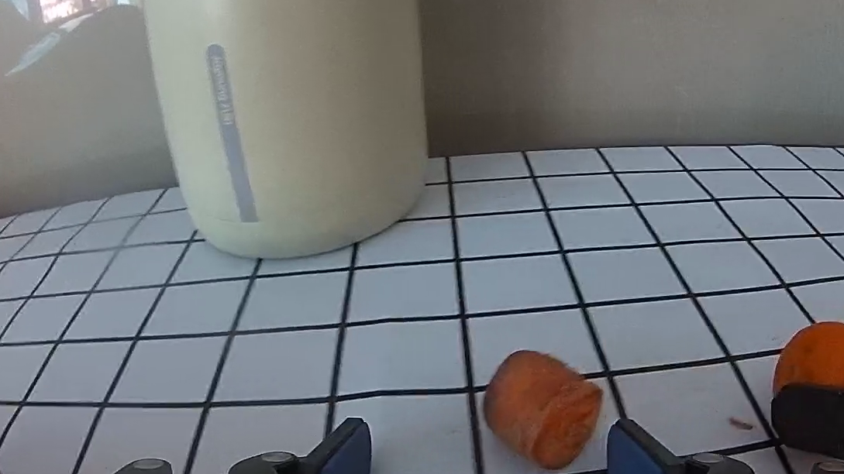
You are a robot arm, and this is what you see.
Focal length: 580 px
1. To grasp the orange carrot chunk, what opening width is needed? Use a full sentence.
The width across the orange carrot chunk works out to 33 mm.
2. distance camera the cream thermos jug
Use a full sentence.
Measured from the camera, the cream thermos jug is 208 mm away.
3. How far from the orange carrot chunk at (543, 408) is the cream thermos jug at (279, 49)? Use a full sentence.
As the crow flies, the cream thermos jug to the orange carrot chunk is 171 mm.
